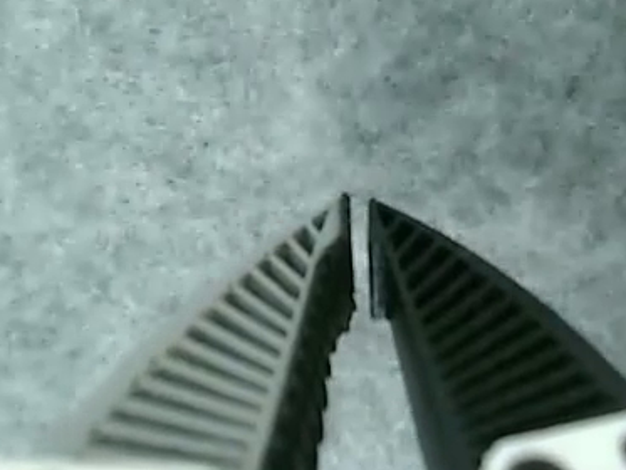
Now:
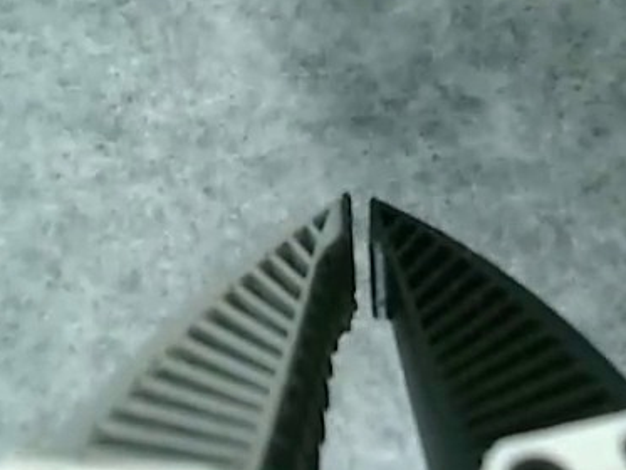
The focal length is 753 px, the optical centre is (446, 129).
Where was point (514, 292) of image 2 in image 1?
on the gripper
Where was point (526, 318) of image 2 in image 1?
on the gripper
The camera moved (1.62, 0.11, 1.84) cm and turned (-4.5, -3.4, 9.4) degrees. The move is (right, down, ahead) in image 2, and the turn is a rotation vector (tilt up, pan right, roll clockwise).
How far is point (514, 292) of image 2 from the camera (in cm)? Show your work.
Same point in image 1: it moves with the camera, so can't triangulate
Depth by eye ≈ 9.6 cm
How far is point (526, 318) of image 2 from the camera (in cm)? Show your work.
Same point in image 1: it moves with the camera, so can't triangulate
Depth by eye ≈ 9.1 cm
